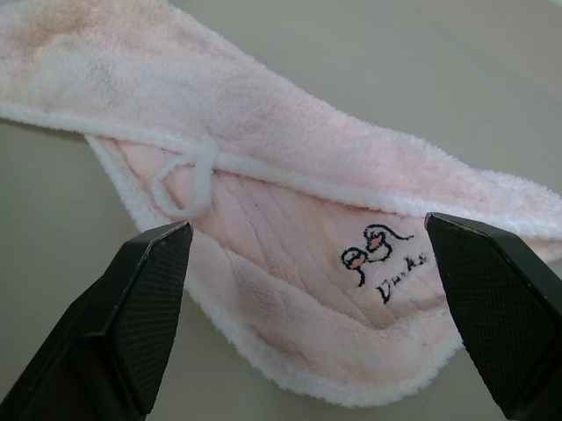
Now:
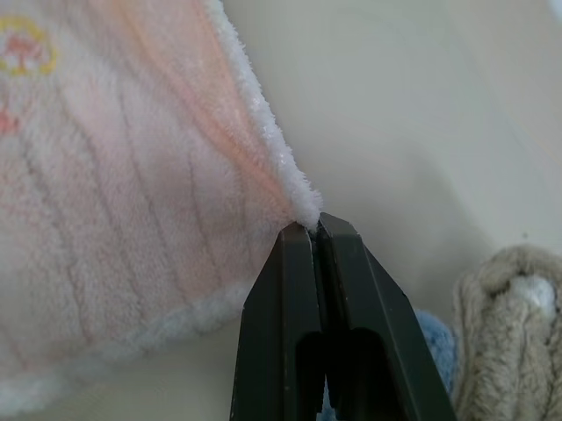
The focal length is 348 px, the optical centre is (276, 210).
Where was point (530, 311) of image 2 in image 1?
out of view
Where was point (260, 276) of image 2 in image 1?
on the gripper
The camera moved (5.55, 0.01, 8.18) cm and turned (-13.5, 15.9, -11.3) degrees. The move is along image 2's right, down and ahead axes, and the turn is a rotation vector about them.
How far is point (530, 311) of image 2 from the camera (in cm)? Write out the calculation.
Match in image 1: out of view, so can't triangulate
Estimated depth ≈ 7.9 cm
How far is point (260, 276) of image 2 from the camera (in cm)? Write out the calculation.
Match in image 1: it moves with the camera, so can't triangulate
Estimated depth ≈ 7.0 cm
